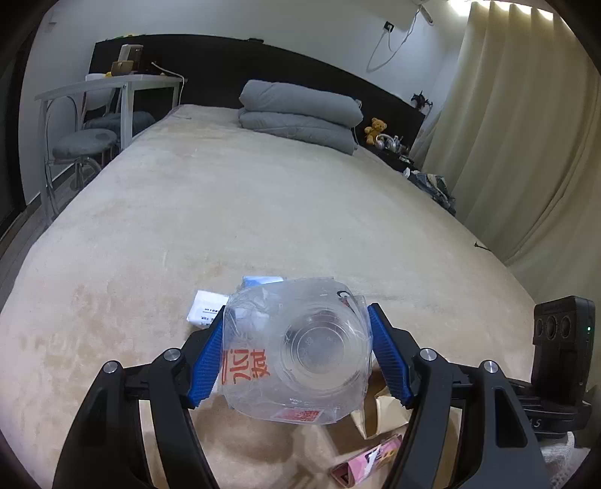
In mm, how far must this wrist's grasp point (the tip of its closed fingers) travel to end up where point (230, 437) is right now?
129

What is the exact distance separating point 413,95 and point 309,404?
2.531m

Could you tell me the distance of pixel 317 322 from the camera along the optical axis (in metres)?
0.106

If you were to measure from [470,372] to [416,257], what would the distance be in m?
0.451

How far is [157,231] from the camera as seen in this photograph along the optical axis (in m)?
0.278

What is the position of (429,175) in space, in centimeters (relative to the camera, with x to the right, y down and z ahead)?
(99.3, -58.5, 154.0)

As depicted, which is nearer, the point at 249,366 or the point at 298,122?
the point at 249,366

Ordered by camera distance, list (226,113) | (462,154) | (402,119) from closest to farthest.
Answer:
1. (226,113)
2. (462,154)
3. (402,119)

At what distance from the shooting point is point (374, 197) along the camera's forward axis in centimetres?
68.9

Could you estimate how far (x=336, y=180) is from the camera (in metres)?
0.706

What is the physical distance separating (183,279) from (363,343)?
21.1 centimetres

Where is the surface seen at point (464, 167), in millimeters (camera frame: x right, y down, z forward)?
(1269, -654, 1402)

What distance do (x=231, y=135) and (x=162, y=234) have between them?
71.2 cm

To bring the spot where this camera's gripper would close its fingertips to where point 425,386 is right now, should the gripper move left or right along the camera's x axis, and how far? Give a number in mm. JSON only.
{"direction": "right", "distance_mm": 41}

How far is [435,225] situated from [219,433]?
2.871ft

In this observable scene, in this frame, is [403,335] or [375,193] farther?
[375,193]

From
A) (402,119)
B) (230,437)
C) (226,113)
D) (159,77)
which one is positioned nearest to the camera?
(230,437)

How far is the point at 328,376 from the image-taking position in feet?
0.327

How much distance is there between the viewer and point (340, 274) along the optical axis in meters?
0.341

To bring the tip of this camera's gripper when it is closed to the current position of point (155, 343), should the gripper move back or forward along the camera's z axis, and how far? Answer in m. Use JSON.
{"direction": "forward", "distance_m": 0.045}

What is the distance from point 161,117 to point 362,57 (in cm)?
167.7

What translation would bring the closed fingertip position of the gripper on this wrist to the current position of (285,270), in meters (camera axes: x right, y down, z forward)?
(-0.021, -0.009, 0.178)

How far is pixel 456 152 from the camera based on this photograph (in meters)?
1.455

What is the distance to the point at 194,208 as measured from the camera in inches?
13.83

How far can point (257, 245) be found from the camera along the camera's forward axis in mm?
332

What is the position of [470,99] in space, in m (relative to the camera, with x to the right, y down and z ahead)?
(1.365, -1.234, 1.198)

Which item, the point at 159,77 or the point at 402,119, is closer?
the point at 159,77
